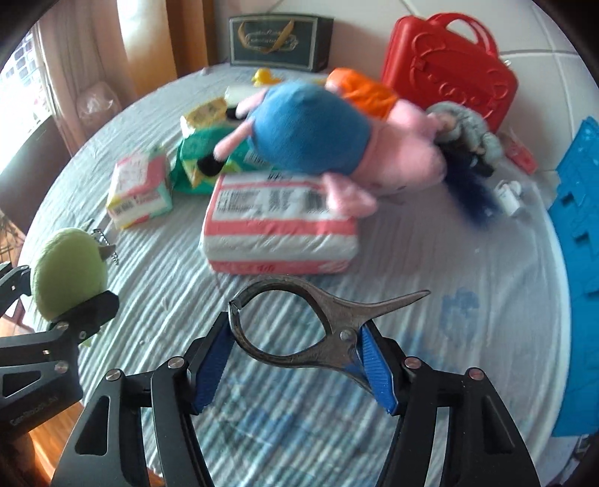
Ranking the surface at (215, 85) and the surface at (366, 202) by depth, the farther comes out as the surface at (215, 85).
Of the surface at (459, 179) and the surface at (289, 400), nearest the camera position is the surface at (289, 400).
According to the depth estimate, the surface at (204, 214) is 23.8cm from the camera.
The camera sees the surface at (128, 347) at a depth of 15.7cm.
